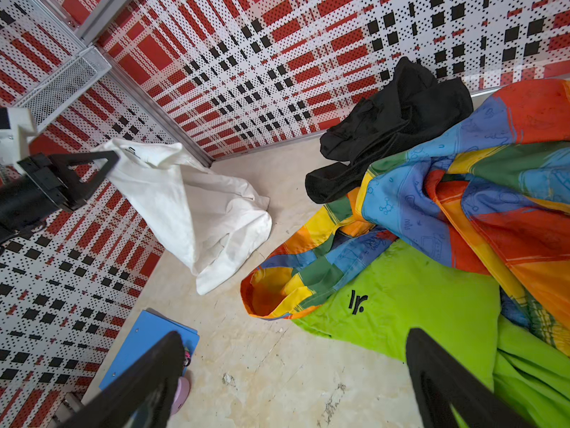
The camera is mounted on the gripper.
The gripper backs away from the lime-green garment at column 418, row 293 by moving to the left.
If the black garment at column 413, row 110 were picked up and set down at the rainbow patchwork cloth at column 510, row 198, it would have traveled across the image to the right.
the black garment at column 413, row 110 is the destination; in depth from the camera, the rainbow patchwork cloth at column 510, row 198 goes farther
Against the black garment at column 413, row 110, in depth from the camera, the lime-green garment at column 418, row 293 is closer.
